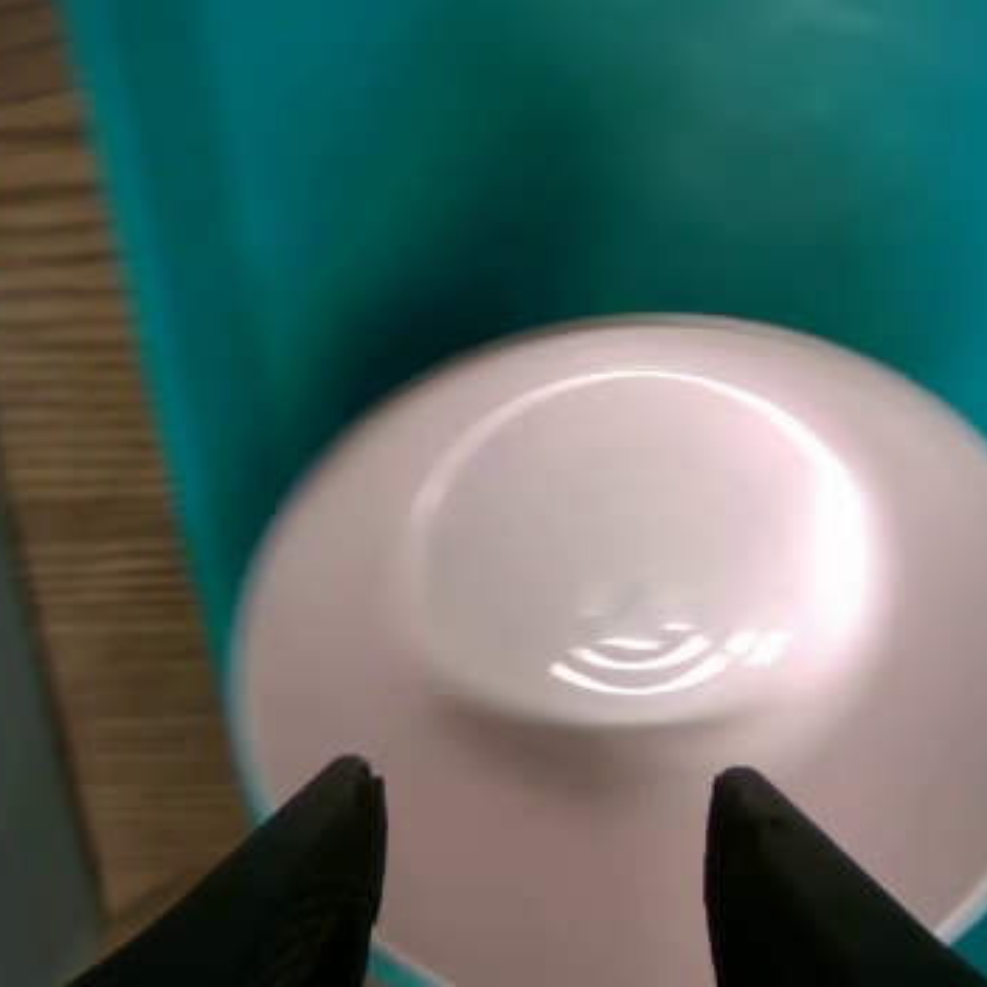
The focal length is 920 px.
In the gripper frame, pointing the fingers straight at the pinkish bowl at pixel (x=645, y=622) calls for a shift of 0.02 m to the right and 0.03 m down.
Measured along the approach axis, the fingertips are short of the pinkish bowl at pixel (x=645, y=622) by 0.07 m.
